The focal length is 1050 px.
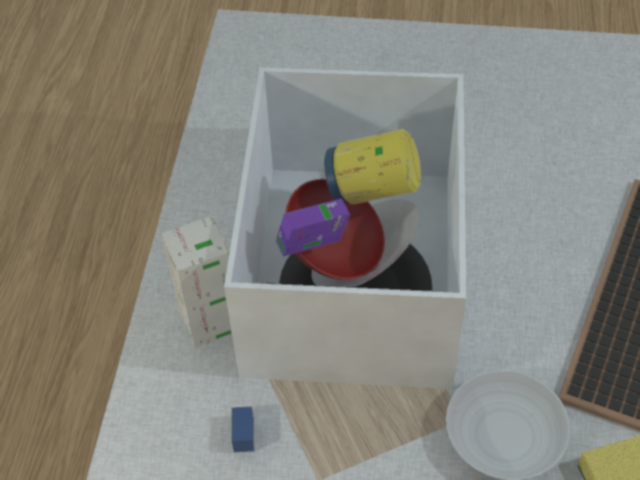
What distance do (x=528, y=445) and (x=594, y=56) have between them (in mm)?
794

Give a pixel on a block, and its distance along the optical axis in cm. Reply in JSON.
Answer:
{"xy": [242, 429], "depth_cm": 139.4}

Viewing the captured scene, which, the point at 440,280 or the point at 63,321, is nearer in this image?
the point at 440,280

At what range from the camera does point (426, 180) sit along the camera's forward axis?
1.698 meters

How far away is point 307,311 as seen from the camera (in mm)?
1338

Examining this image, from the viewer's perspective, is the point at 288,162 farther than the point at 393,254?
Yes

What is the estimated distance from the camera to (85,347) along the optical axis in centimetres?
240.3

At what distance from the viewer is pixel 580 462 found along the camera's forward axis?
1.369 metres

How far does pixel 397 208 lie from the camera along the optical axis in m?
1.564

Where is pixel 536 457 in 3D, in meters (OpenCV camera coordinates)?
(0.286, 0.287, 1.385)

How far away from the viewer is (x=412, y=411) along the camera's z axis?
1.442 meters

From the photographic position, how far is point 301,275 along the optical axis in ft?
5.163

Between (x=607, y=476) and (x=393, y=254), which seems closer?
(x=607, y=476)

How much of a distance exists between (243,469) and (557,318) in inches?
19.88

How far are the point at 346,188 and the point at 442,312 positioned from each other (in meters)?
0.244

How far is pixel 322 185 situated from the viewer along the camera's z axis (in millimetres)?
1529

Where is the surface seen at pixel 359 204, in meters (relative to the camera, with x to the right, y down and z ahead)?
(0.058, -0.052, 1.548)

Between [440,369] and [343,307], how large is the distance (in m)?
0.189
